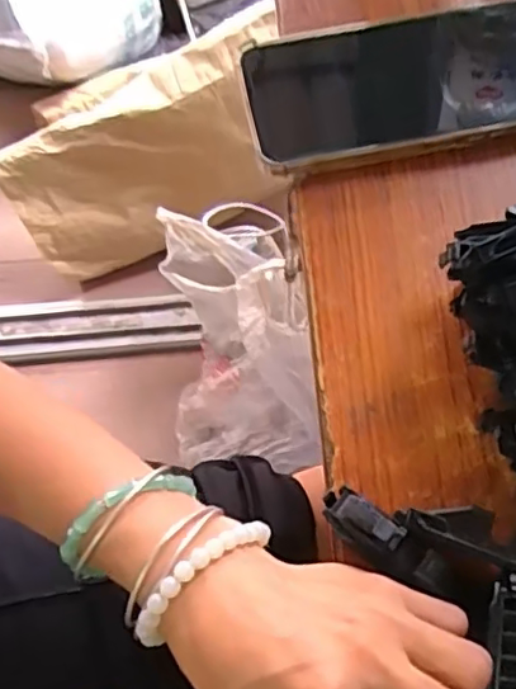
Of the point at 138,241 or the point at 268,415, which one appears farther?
the point at 138,241

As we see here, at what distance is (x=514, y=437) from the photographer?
28.0 cm

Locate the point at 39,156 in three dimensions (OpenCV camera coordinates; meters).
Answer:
(-0.257, -0.223, 0.937)

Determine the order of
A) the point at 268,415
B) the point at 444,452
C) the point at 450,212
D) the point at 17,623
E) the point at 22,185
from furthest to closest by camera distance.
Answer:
the point at 22,185
the point at 268,415
the point at 17,623
the point at 450,212
the point at 444,452

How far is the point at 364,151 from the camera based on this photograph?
1.192ft

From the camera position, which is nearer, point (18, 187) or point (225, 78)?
point (225, 78)

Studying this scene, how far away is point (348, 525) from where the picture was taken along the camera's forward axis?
0.937 feet

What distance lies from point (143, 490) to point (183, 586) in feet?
0.159

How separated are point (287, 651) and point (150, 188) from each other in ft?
2.569

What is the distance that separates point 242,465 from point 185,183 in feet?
1.746

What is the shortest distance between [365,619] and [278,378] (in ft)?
1.540

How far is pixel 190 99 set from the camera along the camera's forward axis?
2.887 ft

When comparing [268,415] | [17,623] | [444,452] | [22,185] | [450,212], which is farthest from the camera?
[22,185]

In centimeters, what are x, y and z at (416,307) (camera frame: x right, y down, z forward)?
(7.7, -1.7, 33.8)

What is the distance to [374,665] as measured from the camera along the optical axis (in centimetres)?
23.5

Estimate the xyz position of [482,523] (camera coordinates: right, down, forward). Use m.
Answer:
(0.092, 0.073, 0.279)

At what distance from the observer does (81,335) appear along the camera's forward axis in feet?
3.256

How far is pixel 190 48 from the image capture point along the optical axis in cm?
88.1

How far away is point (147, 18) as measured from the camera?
109.5cm

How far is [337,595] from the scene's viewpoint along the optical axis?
26.1 centimetres

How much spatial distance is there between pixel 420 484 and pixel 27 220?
2.543 feet

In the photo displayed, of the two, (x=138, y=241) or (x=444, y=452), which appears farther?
(x=138, y=241)

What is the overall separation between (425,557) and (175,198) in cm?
75.6
